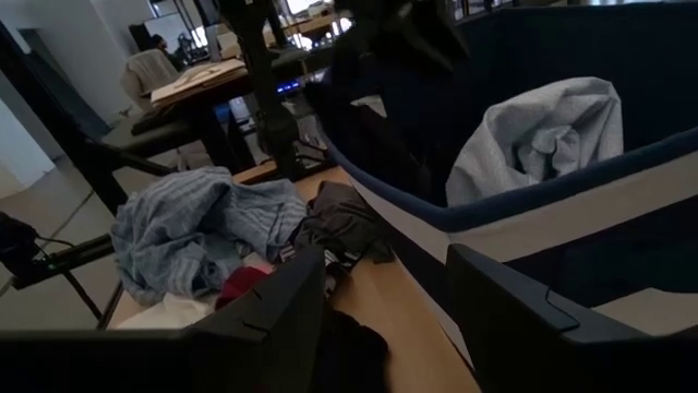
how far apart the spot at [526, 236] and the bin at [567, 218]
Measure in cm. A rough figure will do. 2cm
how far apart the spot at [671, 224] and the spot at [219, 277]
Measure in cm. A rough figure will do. 49cm
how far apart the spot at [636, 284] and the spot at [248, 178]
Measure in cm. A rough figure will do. 77cm
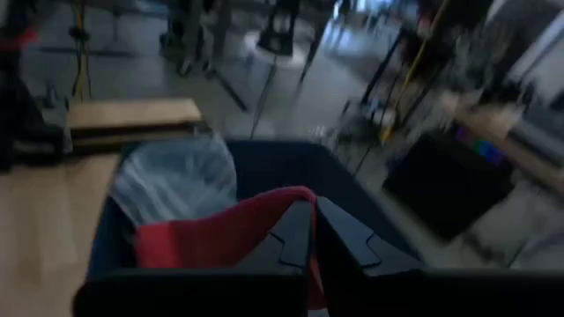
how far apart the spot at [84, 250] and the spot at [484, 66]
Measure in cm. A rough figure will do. 313cm
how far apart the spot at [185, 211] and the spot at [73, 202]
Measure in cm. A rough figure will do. 34cm
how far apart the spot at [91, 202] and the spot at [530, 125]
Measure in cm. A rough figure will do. 262cm
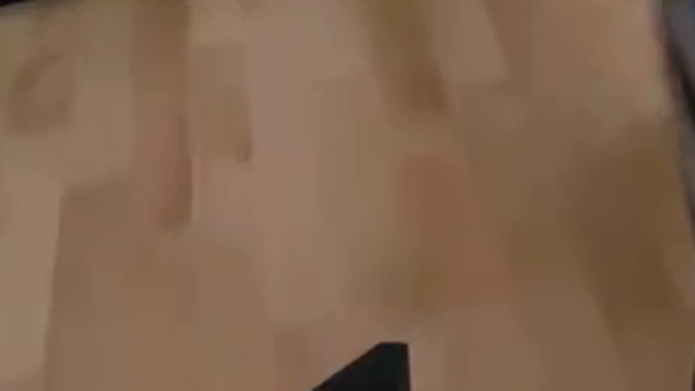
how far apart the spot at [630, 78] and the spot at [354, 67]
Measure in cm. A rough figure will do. 19cm
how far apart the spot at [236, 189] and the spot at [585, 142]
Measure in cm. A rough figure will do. 22cm
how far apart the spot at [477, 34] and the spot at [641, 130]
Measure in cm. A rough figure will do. 15cm
